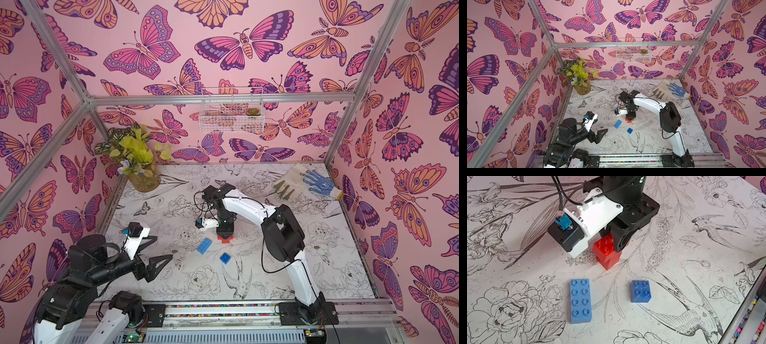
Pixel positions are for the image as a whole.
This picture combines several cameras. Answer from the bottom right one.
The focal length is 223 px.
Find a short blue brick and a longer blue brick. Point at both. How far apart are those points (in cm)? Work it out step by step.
Short blue brick: at (640, 291), depth: about 38.6 cm
Longer blue brick: at (580, 300), depth: about 35.6 cm
Offset across the image: about 9.7 cm
Depth offset = 38.6 - 35.6 = 3.0 cm
Straight-line distance = sqrt(offset across the image^2 + depth offset^2) = sqrt(9.7^2 + 3.0^2) = 10.2 cm
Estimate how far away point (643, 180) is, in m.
0.292
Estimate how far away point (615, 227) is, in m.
0.321
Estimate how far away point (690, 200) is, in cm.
59.7
